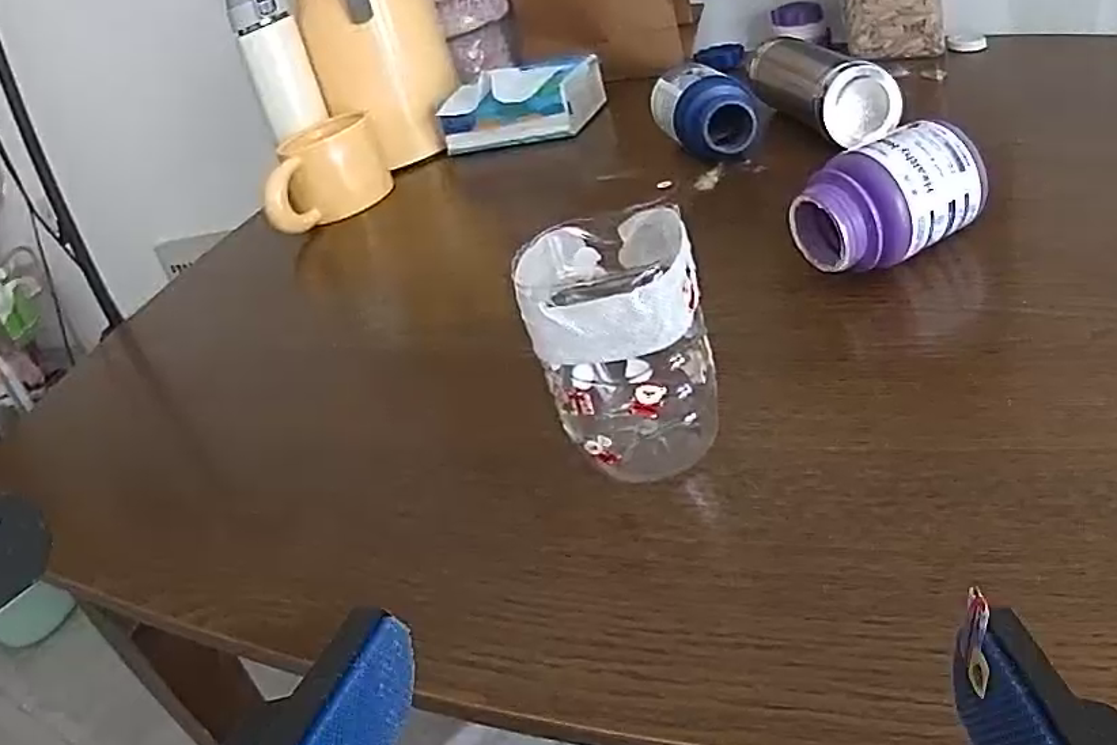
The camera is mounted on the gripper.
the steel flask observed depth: 521 mm.
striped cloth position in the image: No striped cloth visible.
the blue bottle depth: 539 mm.
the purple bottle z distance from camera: 377 mm.
